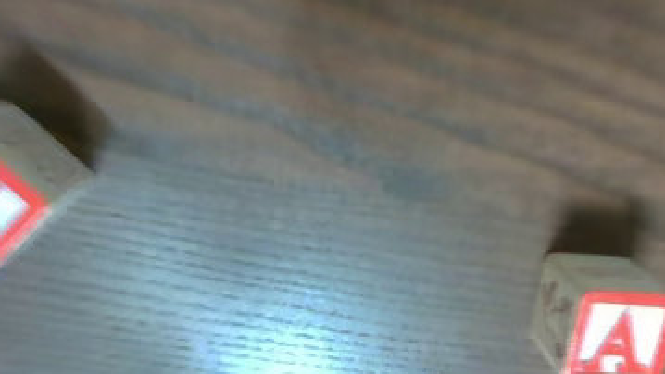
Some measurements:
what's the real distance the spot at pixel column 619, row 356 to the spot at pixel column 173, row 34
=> Approx. 15.2 centimetres.
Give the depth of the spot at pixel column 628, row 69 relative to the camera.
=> Approx. 17.2 centimetres.
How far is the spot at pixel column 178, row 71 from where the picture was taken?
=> Approx. 16.9 centimetres.
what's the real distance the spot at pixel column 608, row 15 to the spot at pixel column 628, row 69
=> Approx. 1.7 centimetres.
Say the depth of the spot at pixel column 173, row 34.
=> Approx. 16.6 centimetres.
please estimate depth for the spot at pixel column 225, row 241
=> Approx. 18.1 centimetres.
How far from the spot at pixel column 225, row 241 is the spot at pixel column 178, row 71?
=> Approx. 5.0 centimetres.
